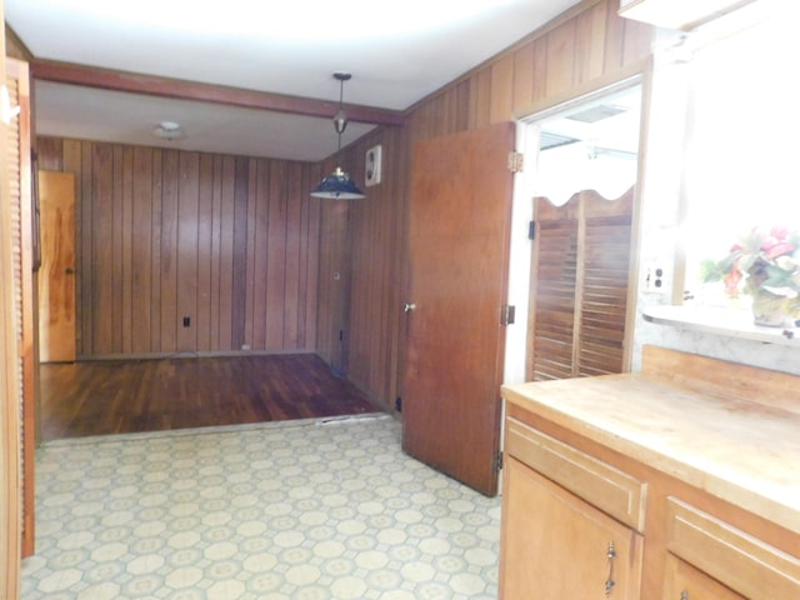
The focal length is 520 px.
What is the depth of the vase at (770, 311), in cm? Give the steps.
Edge pixels: (752, 308), (787, 308)
True span ≈ 9.6 cm
Apparent span = 787 − 752 = 35 px
Distance from the camera = focal length × true span ÷ apparent span = 520 × 9.6 ÷ 35 = 142.6 cm
